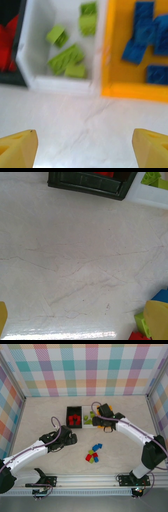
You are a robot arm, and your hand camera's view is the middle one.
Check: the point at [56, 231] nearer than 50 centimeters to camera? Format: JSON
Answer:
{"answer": true}
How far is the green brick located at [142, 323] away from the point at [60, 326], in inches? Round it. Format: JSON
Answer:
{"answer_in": 5}
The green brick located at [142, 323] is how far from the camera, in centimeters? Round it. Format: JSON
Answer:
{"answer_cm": 23}
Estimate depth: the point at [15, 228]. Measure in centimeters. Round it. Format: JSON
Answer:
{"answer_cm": 19}
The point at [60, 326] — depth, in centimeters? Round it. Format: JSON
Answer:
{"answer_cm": 20}
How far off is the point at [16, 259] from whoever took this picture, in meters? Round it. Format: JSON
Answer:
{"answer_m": 0.19}
